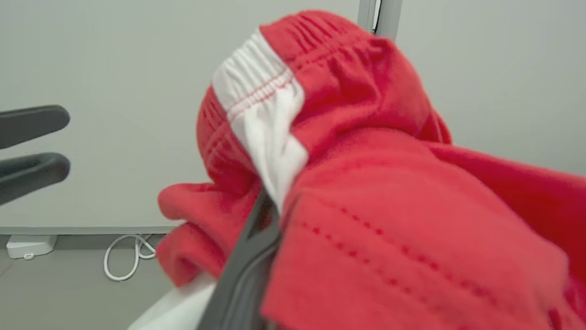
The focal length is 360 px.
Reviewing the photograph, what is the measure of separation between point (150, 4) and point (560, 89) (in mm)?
852

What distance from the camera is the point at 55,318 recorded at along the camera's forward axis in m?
0.691

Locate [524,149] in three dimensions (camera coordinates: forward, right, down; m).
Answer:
(0.813, 0.543, -0.037)

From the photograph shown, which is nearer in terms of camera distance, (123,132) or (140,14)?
(140,14)

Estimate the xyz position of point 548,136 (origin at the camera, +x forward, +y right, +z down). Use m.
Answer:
(0.800, 0.596, -0.068)

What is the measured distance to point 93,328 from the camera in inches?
26.52

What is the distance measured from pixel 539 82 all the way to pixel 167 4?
765 millimetres

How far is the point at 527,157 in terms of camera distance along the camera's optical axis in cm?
80.1

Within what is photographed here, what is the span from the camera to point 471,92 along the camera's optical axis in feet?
2.429

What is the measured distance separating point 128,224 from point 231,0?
54.9cm

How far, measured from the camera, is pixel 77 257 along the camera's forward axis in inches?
33.23

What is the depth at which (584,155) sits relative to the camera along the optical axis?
831mm

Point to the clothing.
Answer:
[419, 257]

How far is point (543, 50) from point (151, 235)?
988 mm

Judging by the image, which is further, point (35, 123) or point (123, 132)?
point (123, 132)

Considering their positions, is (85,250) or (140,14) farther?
(85,250)

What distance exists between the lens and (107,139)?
2.403ft

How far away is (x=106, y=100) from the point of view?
698 millimetres
